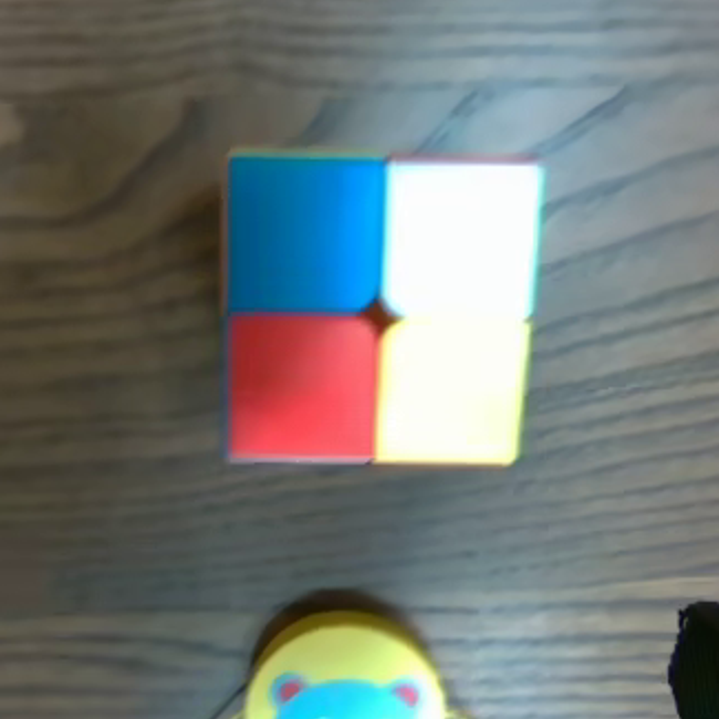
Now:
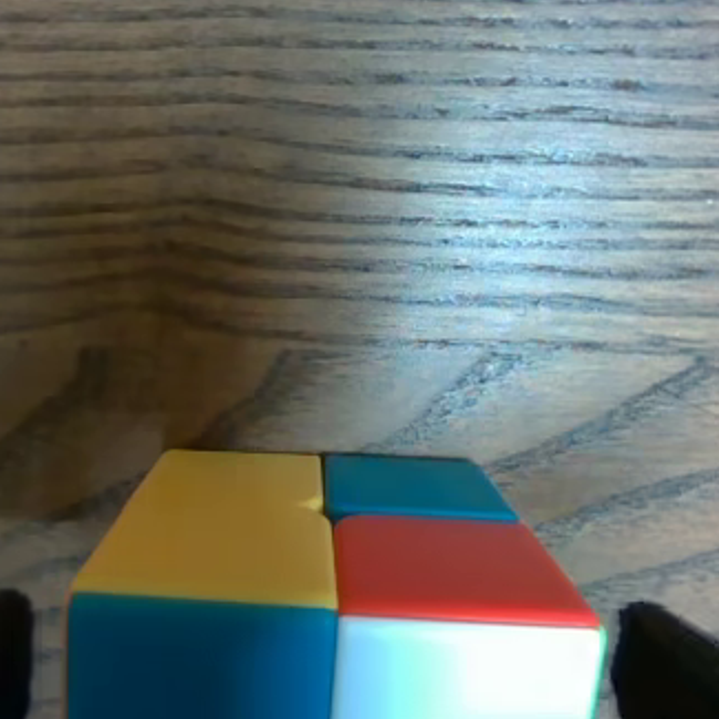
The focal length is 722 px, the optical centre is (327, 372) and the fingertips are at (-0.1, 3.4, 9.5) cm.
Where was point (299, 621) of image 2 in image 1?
[364, 167]
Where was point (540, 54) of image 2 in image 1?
out of view
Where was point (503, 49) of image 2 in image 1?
out of view
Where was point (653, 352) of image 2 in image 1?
[590, 85]
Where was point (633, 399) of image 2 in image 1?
[577, 121]
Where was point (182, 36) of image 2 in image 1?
out of view
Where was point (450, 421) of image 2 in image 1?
[447, 144]
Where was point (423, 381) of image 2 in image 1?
[428, 115]
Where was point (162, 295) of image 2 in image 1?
[241, 57]
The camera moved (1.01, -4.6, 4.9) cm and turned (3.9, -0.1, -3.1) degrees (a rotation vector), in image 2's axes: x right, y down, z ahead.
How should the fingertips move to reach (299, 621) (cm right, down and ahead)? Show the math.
Match in image 1: (364, 167)
Lens distortion: small
Corrected for the turn = (364, 167) rotated by (-3.9, 0.1, 3.1) degrees = (374, 221)
Parallax in y = 221 - 621 = -400 px
Pixels from centre = 221 - 372 = -151 px
Depth = (focal length * move down - pixels from centre * move ahead) / parallax = (722 * (-4.6) - (-151) * 4.9) / (-400) = (-3321.2 - (-739.9)) / (-400) = -2581.3 / (-400) = 6.5 cm
Right of the camera = (x - centre x) * depth / focal length = (299 - 327) * 6.5 / 722 = -0.3 cm
Down from the camera = (y - centre y) * depth / focal length = (621 - 372) * 6.5 / 722 = 2.2 cm
Offset = (right, down, depth) - fingertips = (-0.3, 2.2, 6.5) - (-0.1, 3.4, 9.5) = (-0.2, -1.2, -3.0) cm
Between the fingers? no
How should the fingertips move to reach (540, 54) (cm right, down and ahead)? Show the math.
Match in image 1: out of view, so can't triangulate
Estimated depth ≈ 10.6 cm
Right of the camera = (x - centre x) * depth / focal length = (540 - 327) * 10.6 / 722 = 3.1 cm
Down from the camera = (y - centre y) * depth / focal length = (54 - 372) * 10.6 / 722 = -4.7 cm
Offset = (right, down, depth) - fingertips = (3.1, -4.7, 10.6) - (-0.1, 3.4, 9.5) = (3.2, -8.1, 1.1) cm
Between the fingers? no
